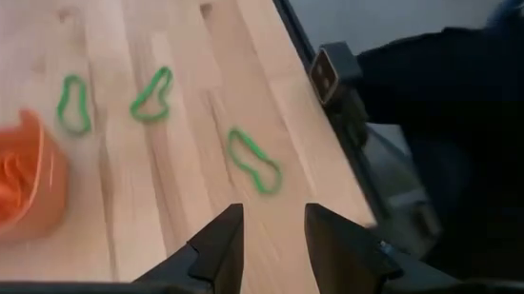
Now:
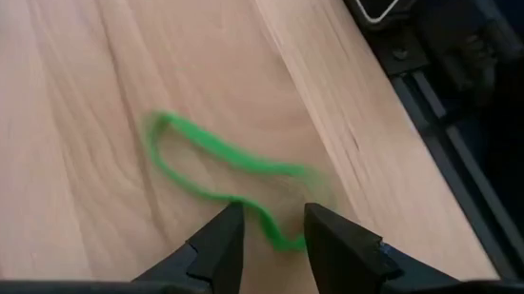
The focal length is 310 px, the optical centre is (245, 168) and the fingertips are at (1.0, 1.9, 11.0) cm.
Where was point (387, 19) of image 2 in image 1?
[327, 102]
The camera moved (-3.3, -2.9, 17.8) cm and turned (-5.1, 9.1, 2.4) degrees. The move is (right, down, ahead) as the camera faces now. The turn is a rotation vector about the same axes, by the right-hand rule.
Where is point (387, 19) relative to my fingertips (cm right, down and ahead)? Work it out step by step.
Match in image 1: (327, 102)
Lens distortion: small
With the camera's turn undone = (327, 102) rotated by (5.1, -9.1, -2.4) degrees = (274, 72)
Disparity in x = 274 − 387 = -113 px
Pixels from centre = 274 − 245 = 29 px
Depth = (focal length × move right − pixels from centre × move ahead) / disparity = (310 × (-3.3) − 29 × 17.8) / (-113) = (-1023 − 516.2) / (-113) = -1539.2 / (-113) = 13.6 cm
Right of the camera = (x − centre x) × depth / focal length = (387 − 245) × 13.6 / 310 = 6.2 cm
Down from the camera = (y − centre y) × depth / focal length = (19 − 168) × 13.6 / 310 = -6.5 cm
Offset = (right, down, depth) − fingertips = (6.2, -6.5, 13.6) − (1.0, 1.9, 11.0) = (5.2, -8.4, 2.6) cm
Between the fingers? no
